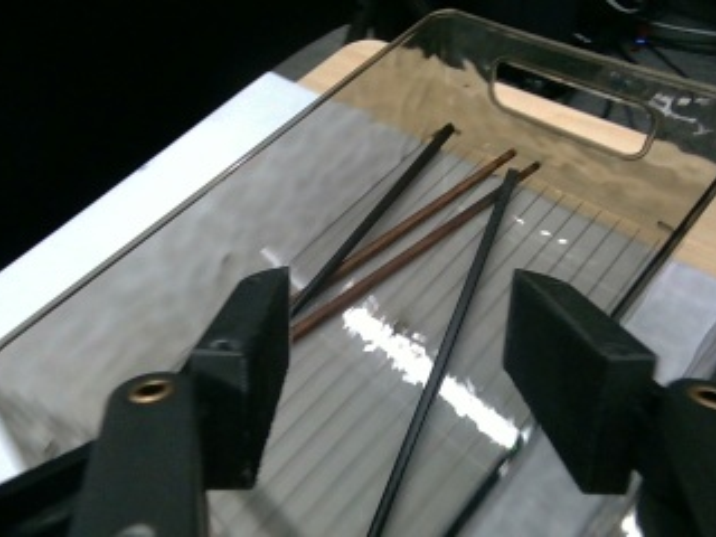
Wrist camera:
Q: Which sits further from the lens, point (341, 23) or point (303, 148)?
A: point (341, 23)
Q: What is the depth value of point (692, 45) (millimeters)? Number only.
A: 1304
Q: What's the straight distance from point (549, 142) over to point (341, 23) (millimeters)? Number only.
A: 1242
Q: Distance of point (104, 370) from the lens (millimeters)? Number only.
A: 210
